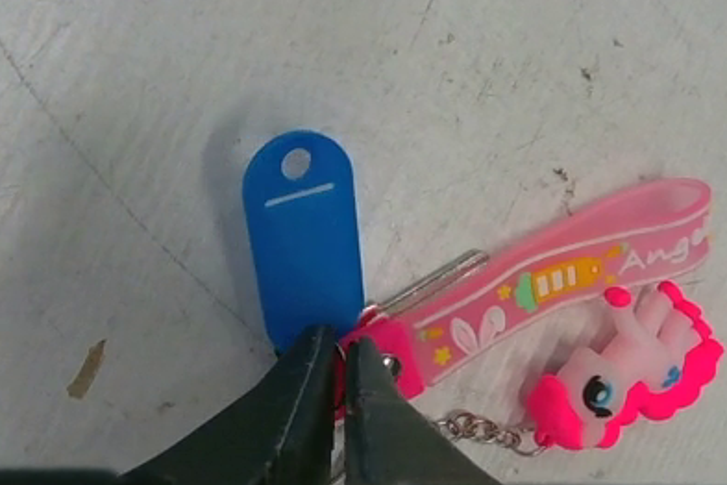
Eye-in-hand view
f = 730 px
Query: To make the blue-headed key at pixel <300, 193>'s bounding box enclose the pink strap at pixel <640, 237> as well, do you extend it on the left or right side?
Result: Right.
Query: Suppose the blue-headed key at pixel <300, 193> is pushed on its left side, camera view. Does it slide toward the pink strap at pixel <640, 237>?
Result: Yes.
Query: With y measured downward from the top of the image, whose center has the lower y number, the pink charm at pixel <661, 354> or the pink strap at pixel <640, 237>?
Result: The pink strap.
